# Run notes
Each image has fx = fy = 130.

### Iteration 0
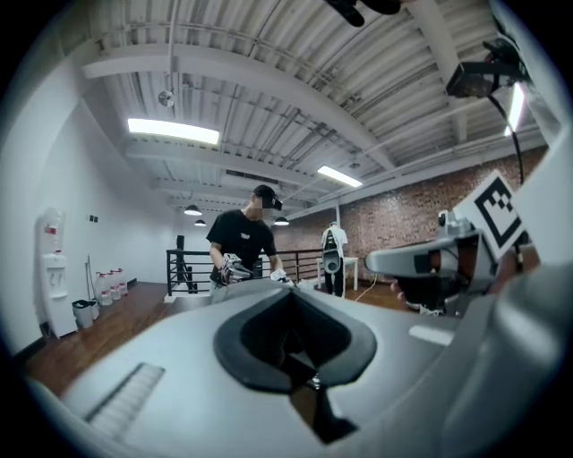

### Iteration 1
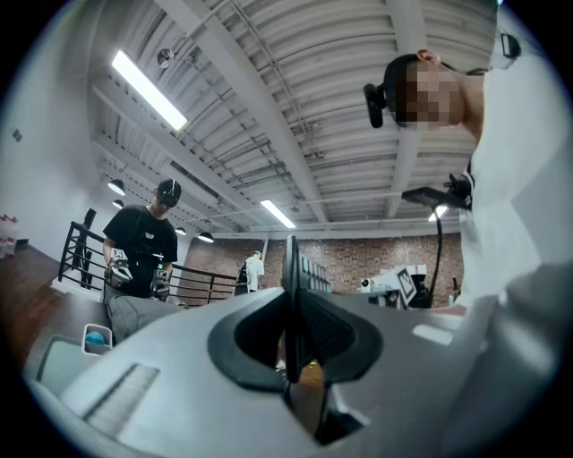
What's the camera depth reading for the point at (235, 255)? Approximately 4.69 m
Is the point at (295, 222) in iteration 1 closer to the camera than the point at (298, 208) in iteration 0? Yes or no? Yes
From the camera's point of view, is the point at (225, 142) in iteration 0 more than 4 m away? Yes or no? No
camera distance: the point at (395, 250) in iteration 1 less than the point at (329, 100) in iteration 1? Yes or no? No
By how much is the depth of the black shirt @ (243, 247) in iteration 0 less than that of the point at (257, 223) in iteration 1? 3.52 m
